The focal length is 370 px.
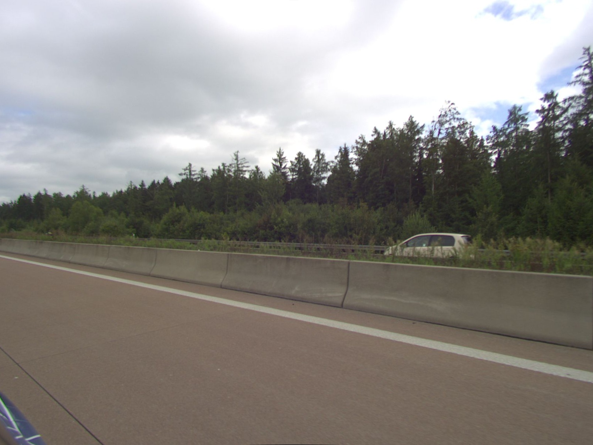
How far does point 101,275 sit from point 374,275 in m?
9.02

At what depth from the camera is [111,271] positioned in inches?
491

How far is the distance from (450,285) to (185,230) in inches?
2774

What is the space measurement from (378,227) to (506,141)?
110 feet

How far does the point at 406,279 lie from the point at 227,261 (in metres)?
4.60

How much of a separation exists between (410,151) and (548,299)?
7306cm

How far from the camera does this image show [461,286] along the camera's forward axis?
17.7ft

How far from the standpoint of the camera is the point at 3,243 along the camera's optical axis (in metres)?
25.0

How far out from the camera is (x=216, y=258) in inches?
368

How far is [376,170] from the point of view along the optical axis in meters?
72.6

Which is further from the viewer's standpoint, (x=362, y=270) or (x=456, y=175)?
(x=456, y=175)

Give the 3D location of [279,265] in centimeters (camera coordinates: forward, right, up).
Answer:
(788, -36, -89)

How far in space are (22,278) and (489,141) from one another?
69.8 metres

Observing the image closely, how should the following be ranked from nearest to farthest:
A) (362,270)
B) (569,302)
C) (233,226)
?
(569,302), (362,270), (233,226)

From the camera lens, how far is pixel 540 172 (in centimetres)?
5849

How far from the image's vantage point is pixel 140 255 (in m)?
12.0

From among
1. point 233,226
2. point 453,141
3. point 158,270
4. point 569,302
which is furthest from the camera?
point 453,141

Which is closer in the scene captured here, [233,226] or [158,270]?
[158,270]

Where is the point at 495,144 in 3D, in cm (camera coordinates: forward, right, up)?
(6541, 3527, 1349)

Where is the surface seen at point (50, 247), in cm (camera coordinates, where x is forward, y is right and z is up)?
(1833, -1221, -121)

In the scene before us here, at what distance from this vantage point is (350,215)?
50.0m

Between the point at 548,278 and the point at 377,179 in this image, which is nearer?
the point at 548,278

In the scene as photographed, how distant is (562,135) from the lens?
60.5 metres
